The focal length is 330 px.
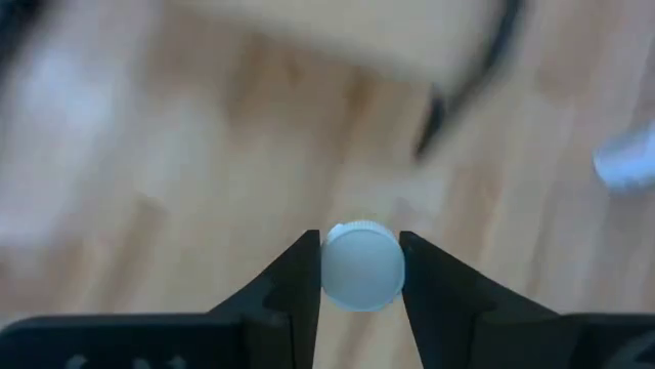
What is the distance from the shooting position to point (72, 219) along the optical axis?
0.299m

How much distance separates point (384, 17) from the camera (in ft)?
1.012

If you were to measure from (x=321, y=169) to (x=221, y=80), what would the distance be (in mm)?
127

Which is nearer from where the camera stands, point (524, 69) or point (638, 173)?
point (638, 173)

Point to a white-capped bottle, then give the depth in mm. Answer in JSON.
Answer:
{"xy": [363, 265], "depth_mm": 94}

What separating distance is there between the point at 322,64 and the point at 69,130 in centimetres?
24.7

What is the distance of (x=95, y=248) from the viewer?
0.969 feet

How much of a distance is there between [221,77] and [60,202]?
0.187 meters

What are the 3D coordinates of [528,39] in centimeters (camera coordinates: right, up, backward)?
(18.1, 13.5, -29.9)

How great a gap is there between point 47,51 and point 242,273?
0.288 m

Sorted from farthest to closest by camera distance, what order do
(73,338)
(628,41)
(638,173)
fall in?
1. (628,41)
2. (638,173)
3. (73,338)

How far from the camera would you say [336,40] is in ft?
1.011

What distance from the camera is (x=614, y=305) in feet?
0.885

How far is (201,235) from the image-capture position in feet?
0.961

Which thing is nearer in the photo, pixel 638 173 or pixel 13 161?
pixel 638 173

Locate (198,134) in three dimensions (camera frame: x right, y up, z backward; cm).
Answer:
(-12.2, 4.9, -30.4)

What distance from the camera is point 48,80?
0.316 metres

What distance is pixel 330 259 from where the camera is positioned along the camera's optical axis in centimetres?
9.5
